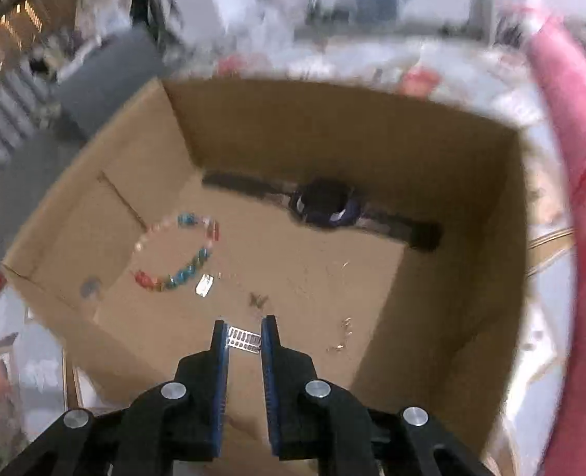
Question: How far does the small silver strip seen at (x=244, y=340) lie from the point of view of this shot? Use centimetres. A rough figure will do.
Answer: 22 centimetres.

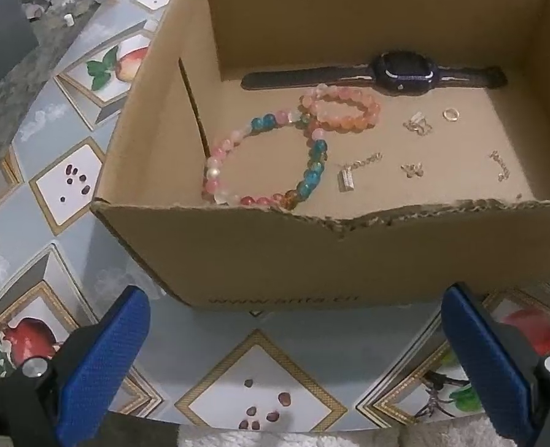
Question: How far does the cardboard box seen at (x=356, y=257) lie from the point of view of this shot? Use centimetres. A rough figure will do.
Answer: 13 centimetres.

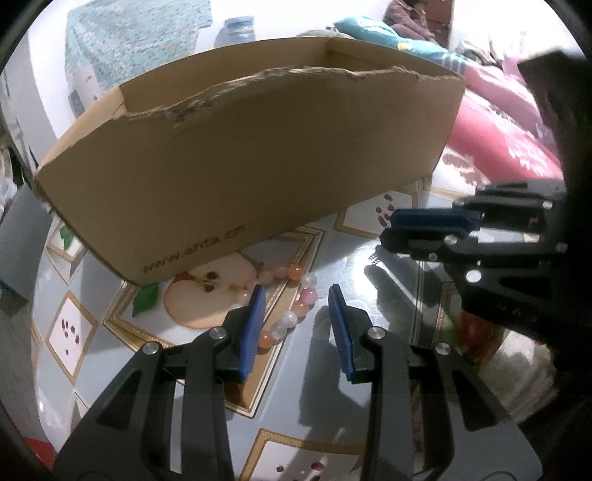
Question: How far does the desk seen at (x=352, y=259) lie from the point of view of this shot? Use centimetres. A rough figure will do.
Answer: 15 centimetres.

